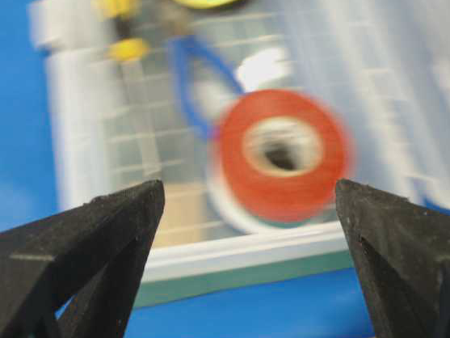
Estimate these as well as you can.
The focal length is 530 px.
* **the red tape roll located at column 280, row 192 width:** 74 mm
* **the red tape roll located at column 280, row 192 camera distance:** 276 mm
